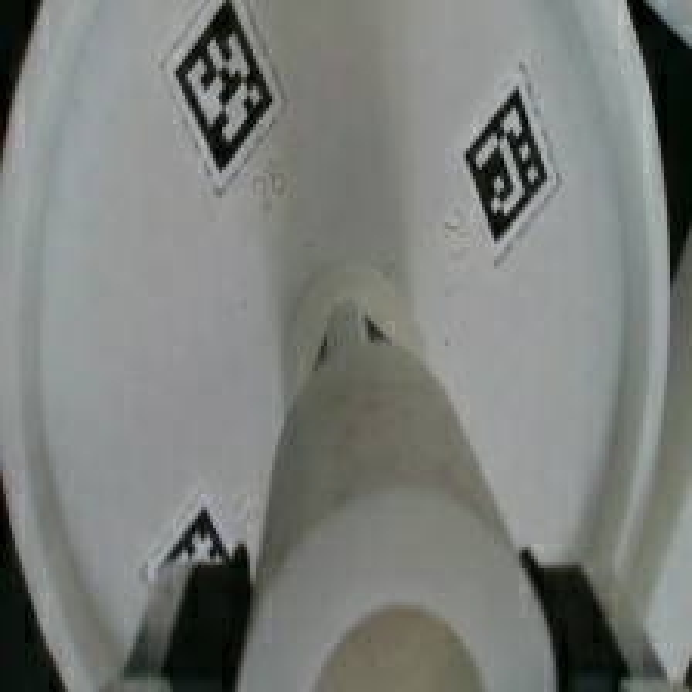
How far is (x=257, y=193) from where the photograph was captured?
0.142 m

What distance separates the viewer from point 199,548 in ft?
0.514

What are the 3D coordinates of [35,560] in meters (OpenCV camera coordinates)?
(-0.089, 0.035, 0.139)

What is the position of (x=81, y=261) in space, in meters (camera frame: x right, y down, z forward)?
(-0.076, -0.013, 0.139)

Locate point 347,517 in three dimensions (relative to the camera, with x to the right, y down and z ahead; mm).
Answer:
(0, 13, 65)

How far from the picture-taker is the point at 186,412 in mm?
150

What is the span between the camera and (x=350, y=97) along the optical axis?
14.2cm

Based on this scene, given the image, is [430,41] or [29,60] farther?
[430,41]

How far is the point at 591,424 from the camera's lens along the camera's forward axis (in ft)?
0.546

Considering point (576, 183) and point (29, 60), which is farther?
point (576, 183)

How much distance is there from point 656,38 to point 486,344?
7.7 cm

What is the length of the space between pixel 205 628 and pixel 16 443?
0.302 ft

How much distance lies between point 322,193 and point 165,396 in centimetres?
5.9

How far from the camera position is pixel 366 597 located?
6.4cm

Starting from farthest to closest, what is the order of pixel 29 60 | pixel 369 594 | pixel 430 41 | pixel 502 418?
pixel 502 418
pixel 430 41
pixel 29 60
pixel 369 594

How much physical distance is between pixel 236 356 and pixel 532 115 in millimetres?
100

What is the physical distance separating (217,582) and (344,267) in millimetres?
78

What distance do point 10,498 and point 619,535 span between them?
0.185m

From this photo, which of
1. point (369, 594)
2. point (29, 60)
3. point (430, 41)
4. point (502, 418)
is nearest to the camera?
point (369, 594)

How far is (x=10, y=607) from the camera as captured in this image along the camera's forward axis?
0.512ft

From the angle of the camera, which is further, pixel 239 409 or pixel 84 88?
pixel 239 409

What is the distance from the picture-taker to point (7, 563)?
154 millimetres

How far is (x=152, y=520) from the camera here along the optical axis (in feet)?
0.504
